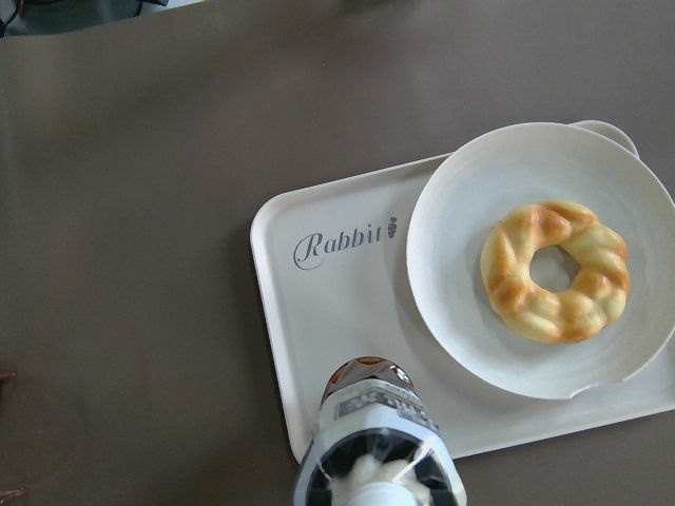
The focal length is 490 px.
Q: Estimate the true distance between point (573, 246) and point (340, 130).
A: 12.9 cm
B: 20.2 cm
A: B
Q: At what distance from the camera does point (180, 65) appear?
A: 42.6 cm
B: 21.6 cm
A: A
Q: If I drew a straight line from point (614, 58) to point (220, 327), how long would it be?
A: 21.0 cm
B: 71.5 cm
C: 38.7 cm
A: C
Q: In this picture, how far from the camera is point (418, 123)?
A: 19.4 cm
B: 40.2 cm
C: 4.5 cm
D: 9.4 cm
A: B
Q: Less than 66 cm between the lens and point (340, 130)?
A: Yes
B: No
A: A
Q: Depth of point (220, 327) from the viewer?
A: 38.7 cm
B: 4.1 cm
C: 18.4 cm
D: 8.7 cm
A: A
Q: What distance separates point (614, 58) from the camera?
A: 19.9 cm
B: 10.0 cm
C: 39.9 cm
D: 5.0 cm
A: C
